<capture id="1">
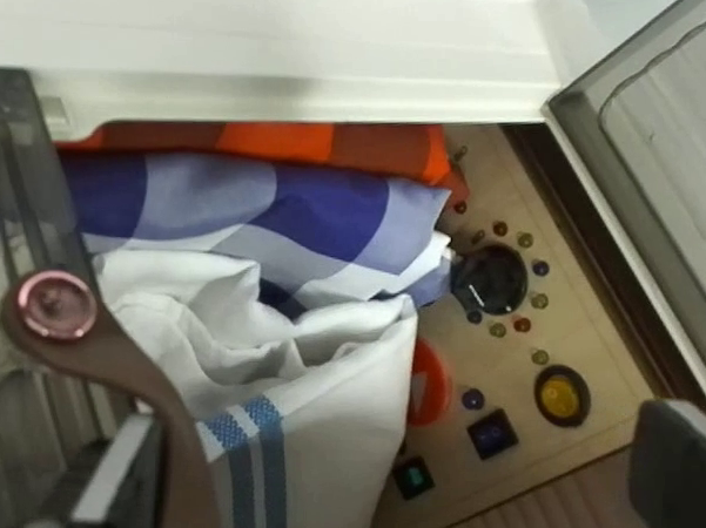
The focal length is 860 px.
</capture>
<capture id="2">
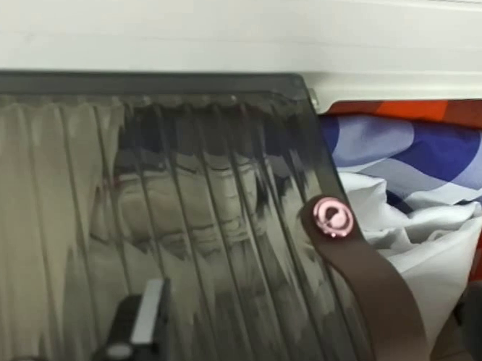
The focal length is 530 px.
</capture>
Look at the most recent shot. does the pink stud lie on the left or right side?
right
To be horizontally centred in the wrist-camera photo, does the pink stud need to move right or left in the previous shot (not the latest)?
right
